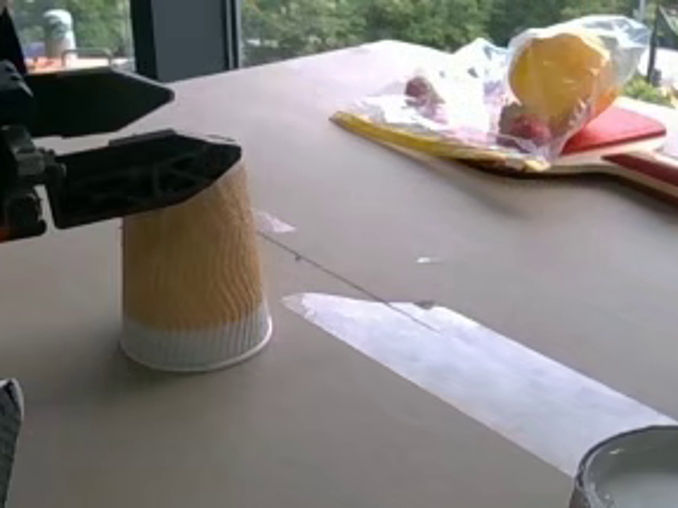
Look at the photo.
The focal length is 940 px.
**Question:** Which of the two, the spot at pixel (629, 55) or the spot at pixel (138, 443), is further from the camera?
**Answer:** spot at pixel (629, 55)

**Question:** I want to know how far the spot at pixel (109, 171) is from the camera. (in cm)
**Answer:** 34.4

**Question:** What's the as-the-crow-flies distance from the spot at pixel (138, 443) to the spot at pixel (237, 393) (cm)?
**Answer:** 4.8

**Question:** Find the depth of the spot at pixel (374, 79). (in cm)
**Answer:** 82.4

